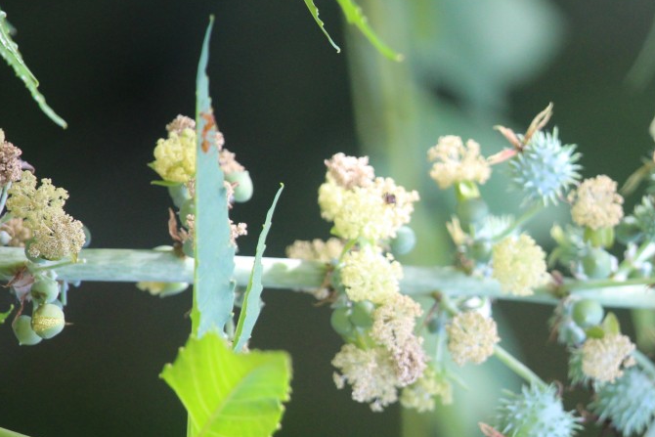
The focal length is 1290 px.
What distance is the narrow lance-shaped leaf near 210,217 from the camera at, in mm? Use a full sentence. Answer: Measured from the camera, the narrow lance-shaped leaf near 210,217 is 202 mm away.
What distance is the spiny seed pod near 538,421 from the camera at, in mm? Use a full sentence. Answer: Measured from the camera, the spiny seed pod near 538,421 is 262 mm away.
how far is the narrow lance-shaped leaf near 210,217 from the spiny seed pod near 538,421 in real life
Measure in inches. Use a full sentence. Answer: Taking depth into account, the spiny seed pod near 538,421 and the narrow lance-shaped leaf near 210,217 are 3.5 in apart.
